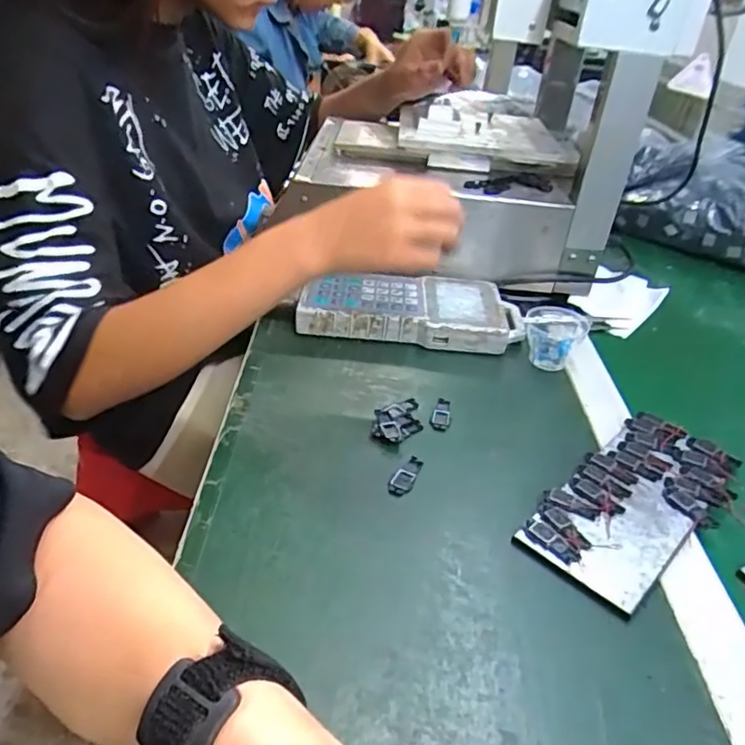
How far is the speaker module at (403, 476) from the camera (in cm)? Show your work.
Endpoints: (416, 457), (394, 495)
Physical size ≈ 3.2 cm
Apparent size = √((416 - 394)² + (495 - 457)²) = 44 px
Focal length ≈ 610 px
Depth = focal length · physical size / apparent size = 610 · 3.2 / 44 = 44.4 cm
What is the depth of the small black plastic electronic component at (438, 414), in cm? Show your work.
Endpoints: (447, 400), (436, 430)
Physical size ≈ 2.7 cm
Apparent size = √((447 - 436)² + (430 - 400)²) = 32 px
Depth = focal length · physical size / apparent size = 610 · 2.7 / 32 = 51.5 cm
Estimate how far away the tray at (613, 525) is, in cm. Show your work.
Endpoints: (697, 437), (570, 577)
Physical size ≈ 13.5 cm
Apparent size = √((697 - 570)² + (577 - 437)²) = 189 px
Depth = focal length · physical size / apparent size = 610 · 13.5 / 189 = 43.6 cm
